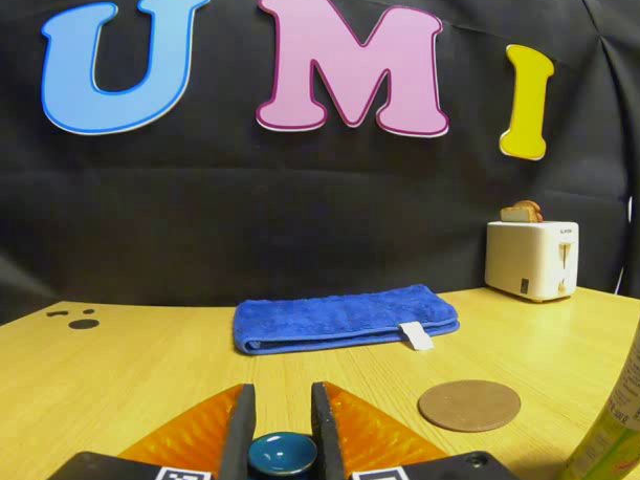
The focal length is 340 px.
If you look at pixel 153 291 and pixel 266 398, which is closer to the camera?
pixel 266 398

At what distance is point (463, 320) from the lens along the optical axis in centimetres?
51.9

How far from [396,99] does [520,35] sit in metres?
0.422

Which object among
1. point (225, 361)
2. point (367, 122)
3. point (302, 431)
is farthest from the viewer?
point (367, 122)

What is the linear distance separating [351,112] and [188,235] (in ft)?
1.252

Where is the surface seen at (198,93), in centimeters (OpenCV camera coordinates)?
(-19.6, -27.7, 48.1)

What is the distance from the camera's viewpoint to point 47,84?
1.267 feet

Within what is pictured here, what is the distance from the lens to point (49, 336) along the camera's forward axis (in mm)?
371

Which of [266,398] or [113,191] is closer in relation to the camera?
[266,398]

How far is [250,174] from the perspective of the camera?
551 mm

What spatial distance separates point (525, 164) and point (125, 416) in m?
0.868

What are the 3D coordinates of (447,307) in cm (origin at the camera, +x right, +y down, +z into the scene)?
(21.2, 12.5, 51.4)

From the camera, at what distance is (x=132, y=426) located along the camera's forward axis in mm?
214

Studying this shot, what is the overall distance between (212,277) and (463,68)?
693 millimetres

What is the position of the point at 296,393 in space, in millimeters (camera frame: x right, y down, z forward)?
(-20, 178, 309)

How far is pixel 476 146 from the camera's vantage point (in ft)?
2.065

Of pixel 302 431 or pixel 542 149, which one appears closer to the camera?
pixel 302 431

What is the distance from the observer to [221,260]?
0.590m

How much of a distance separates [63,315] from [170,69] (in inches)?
21.40

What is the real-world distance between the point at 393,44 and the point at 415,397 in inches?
24.83

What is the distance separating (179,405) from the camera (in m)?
0.266

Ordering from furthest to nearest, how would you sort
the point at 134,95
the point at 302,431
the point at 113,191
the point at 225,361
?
the point at 113,191 > the point at 134,95 > the point at 225,361 > the point at 302,431

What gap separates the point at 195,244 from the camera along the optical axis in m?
0.569
